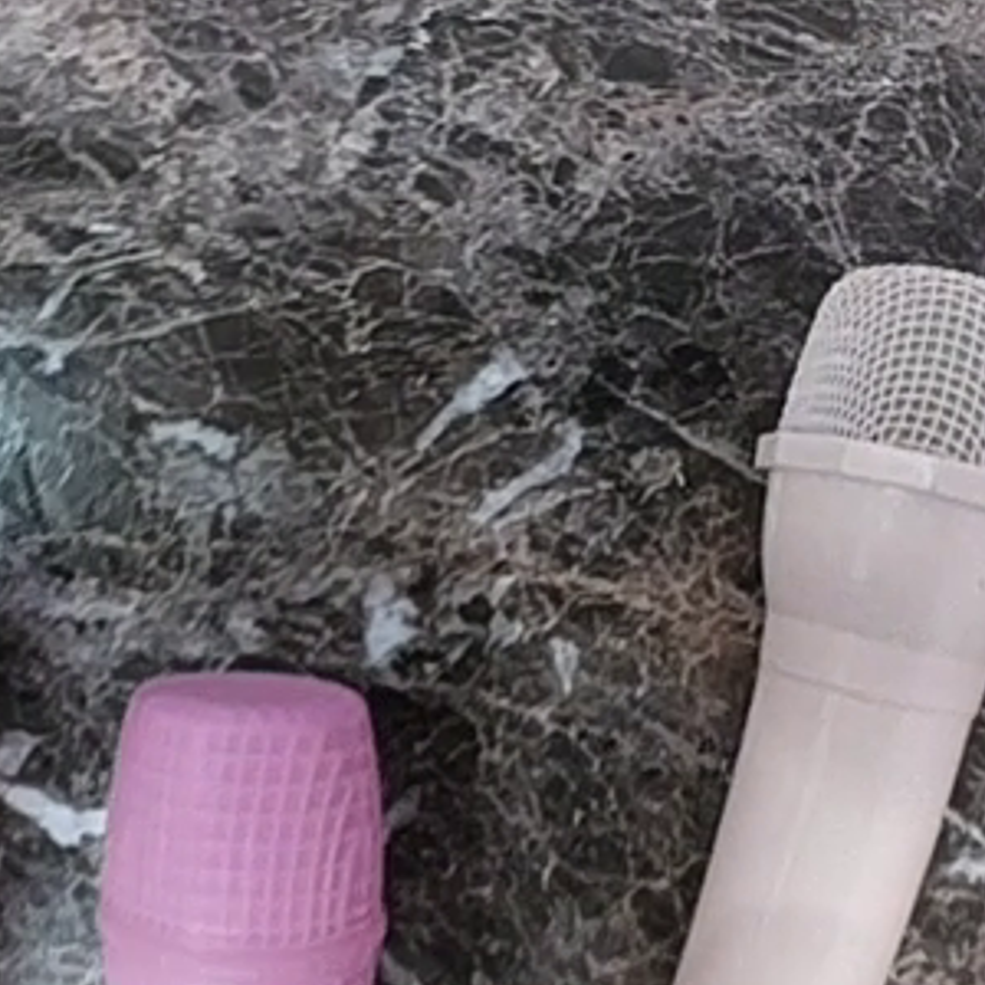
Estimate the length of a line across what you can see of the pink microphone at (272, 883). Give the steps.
Real size ≈ 4.2 cm
Opposite edges: (100, 883), (382, 883)
Size in the image = 382 − 100 = 282 px
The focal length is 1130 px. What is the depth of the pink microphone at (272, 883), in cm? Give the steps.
Depth = focal length × real size ÷ size in the image = 1130 × 4.2 ÷ 282 = 16.8 cm
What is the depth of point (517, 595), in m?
0.19
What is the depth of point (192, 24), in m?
0.20
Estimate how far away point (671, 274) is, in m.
0.18
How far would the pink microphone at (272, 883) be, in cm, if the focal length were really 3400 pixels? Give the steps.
Depth = focal length × real size ÷ size in the image = 3400 × 4.2 ÷ 282 = 50.6 cm
